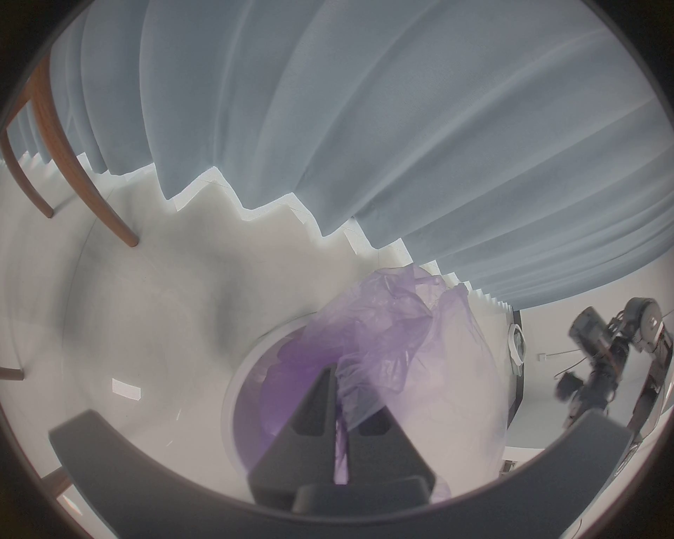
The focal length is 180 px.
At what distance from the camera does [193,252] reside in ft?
1.042

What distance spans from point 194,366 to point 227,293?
15.9 centimetres

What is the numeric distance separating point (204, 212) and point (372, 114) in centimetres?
38.9

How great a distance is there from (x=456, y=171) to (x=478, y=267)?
0.585 metres

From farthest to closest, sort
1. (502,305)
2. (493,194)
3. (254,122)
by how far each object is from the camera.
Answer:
(502,305) → (493,194) → (254,122)

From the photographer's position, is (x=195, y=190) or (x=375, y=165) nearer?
(x=375, y=165)

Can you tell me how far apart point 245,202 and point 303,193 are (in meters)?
0.128

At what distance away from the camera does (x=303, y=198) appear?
1.307ft

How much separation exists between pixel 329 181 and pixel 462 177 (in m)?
0.259

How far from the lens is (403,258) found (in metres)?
0.625

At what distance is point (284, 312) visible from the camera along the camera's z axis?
1.273 feet

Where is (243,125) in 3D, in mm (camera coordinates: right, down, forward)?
(-149, -232, 225)

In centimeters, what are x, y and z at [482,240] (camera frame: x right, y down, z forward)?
(41.1, -8.4, 42.5)

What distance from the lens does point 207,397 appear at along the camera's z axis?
257 millimetres

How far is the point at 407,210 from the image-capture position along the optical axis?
39.1 cm

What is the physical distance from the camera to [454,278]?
0.794m

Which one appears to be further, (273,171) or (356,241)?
(356,241)

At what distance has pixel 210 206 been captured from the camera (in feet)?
1.169

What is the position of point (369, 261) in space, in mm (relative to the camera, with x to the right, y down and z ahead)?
(103, -26, 562)

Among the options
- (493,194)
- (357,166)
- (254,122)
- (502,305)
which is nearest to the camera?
(254,122)

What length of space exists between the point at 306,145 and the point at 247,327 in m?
0.369

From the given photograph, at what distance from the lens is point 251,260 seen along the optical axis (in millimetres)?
378

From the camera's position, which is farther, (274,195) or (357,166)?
(274,195)
